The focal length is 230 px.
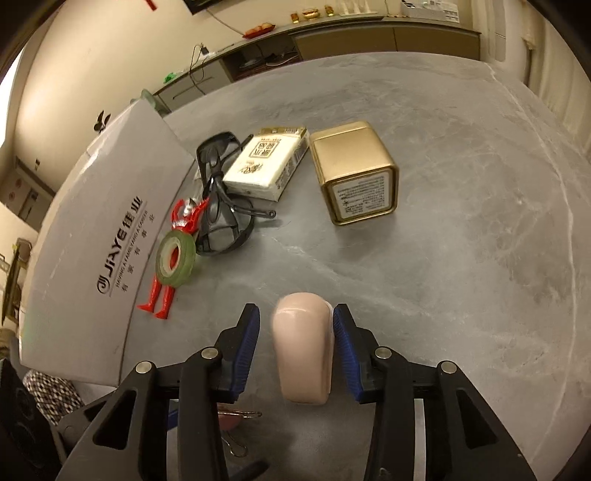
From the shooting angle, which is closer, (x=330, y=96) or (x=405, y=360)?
(x=405, y=360)

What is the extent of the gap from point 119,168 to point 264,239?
0.556ft

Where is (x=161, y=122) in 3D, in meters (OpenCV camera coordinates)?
(-0.162, -0.156, 0.209)

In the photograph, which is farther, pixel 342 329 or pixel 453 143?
pixel 453 143

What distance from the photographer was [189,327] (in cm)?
16.2

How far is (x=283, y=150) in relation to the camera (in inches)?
7.03

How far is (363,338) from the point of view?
0.09 meters

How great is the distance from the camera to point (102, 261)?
157 millimetres

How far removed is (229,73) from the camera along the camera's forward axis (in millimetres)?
1103

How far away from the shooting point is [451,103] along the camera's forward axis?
181 millimetres

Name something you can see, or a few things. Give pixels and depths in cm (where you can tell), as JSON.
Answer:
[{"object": "white container", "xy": [99, 241], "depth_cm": 15.4}, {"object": "white packet", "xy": [266, 162], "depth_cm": 17.8}, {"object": "green tape roll", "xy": [176, 255], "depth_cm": 17.3}, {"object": "sideboard", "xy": [369, 33]}, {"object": "gold tin", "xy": [354, 170], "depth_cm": 11.7}, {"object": "pink stapler", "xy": [303, 351], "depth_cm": 9.8}]

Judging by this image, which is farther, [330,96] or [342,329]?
[330,96]

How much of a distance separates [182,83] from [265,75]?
132.7 centimetres

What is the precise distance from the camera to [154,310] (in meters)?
0.18

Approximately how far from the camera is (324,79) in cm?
27.9

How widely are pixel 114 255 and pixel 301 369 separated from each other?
202mm

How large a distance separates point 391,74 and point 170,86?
5.451ft

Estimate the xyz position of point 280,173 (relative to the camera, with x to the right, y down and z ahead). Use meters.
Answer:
(-0.012, -0.061, 0.173)
